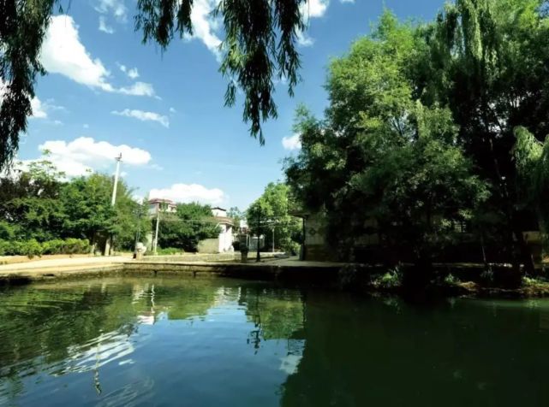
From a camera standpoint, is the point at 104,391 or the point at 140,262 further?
the point at 140,262

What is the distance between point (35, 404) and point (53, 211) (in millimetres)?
20158

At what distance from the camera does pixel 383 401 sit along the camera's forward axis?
4094 mm

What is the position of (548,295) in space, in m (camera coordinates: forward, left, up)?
(11.16, -8.21, -2.76)

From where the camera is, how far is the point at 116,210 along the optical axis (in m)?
24.4

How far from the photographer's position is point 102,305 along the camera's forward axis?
977 cm

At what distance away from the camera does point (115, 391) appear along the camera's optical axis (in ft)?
13.6

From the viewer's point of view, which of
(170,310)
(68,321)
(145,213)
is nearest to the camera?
(68,321)

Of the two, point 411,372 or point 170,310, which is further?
point 170,310

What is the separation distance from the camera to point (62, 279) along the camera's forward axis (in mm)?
15297

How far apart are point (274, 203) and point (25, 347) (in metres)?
32.5

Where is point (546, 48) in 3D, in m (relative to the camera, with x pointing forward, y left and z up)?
(11.21, -8.19, 4.67)

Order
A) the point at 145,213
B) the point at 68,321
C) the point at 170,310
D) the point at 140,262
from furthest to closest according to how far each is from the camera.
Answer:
1. the point at 145,213
2. the point at 140,262
3. the point at 170,310
4. the point at 68,321

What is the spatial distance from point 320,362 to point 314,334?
5.46 ft

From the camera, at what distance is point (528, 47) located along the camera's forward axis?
11812 millimetres

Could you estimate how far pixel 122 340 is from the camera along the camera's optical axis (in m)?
6.34

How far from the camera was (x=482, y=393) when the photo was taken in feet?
14.2

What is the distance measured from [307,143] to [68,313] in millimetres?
9444

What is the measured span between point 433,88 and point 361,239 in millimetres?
7923

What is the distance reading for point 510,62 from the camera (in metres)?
11.8

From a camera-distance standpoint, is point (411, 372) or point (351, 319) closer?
point (411, 372)

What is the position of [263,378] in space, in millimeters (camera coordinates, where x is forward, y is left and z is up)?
(4715, 141, -2215)

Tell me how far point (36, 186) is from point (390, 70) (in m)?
19.9
